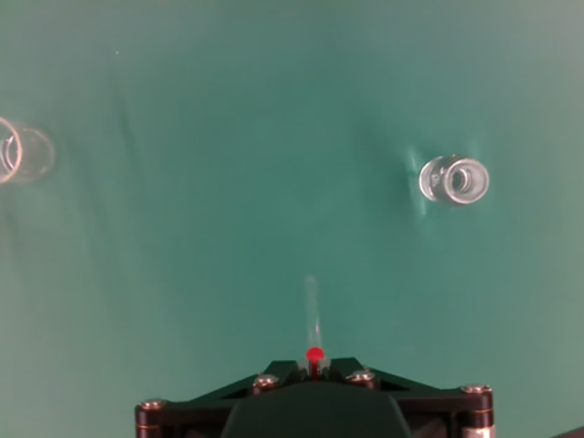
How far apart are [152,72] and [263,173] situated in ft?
0.45

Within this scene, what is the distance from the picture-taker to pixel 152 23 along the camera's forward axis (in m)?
0.52

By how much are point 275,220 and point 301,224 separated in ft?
0.08

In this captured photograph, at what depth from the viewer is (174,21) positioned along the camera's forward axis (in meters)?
0.52

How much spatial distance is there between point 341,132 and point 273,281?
0.16 metres

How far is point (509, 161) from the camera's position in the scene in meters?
0.52

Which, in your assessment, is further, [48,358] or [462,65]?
[48,358]

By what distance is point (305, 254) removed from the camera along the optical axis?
0.53 meters

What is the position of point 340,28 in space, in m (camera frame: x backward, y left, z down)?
(-0.514, -0.045, -0.177)

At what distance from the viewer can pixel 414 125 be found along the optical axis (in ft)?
1.71

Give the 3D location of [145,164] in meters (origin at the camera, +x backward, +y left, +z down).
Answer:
(-0.528, 0.138, -0.051)

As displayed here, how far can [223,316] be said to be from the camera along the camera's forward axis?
541 mm

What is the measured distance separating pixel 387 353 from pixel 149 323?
0.24m

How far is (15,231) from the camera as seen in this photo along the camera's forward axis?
0.54 m

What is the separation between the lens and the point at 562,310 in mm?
535

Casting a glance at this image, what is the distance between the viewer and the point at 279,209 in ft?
1.74

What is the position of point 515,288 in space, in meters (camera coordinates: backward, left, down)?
(-0.534, -0.221, 0.069)

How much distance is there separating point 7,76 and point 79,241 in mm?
165

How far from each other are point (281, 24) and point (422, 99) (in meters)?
0.15
